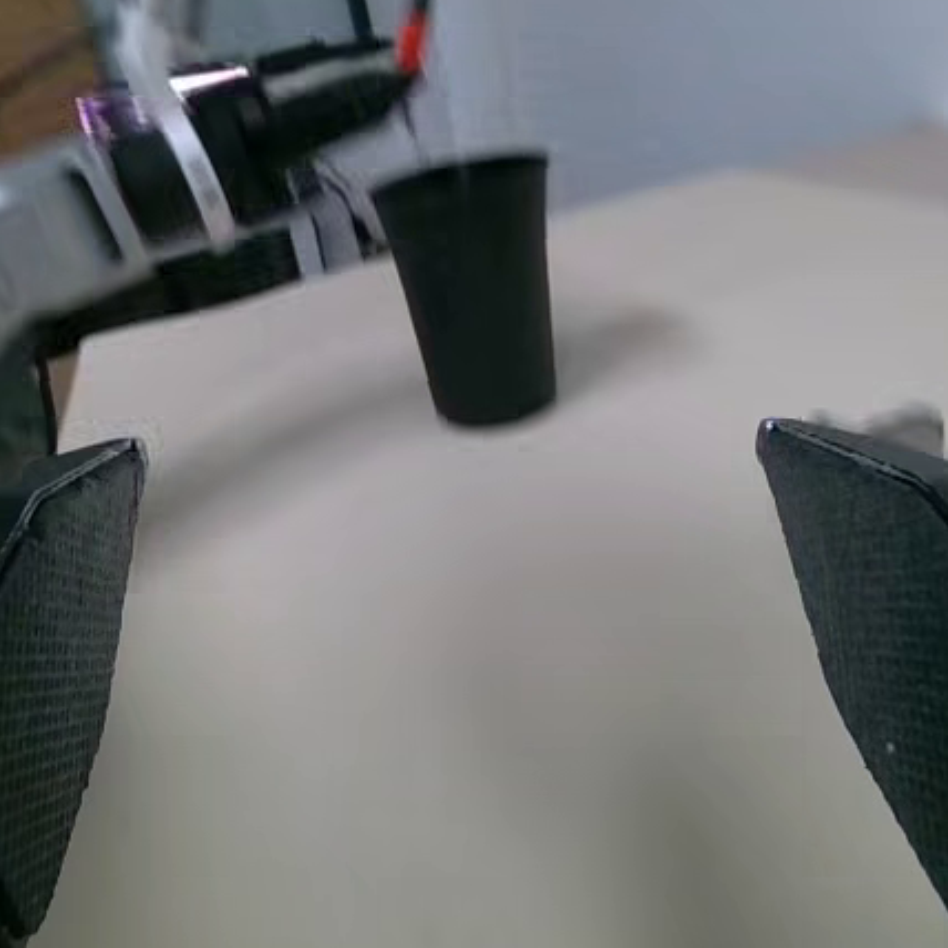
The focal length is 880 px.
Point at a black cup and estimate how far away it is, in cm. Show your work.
Pixel: (488, 373)
Opposite edges: (411, 305), (548, 282)
Apparent size = √((548 - 411)² + (305 - 282)²) = 139 px
True size ≈ 6.6 cm
Depth = focal length · true size / apparent size = 880 · 6.6 / 139 = 41.8 cm
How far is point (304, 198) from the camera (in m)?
0.39
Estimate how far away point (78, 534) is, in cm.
8.0
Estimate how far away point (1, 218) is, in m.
0.33
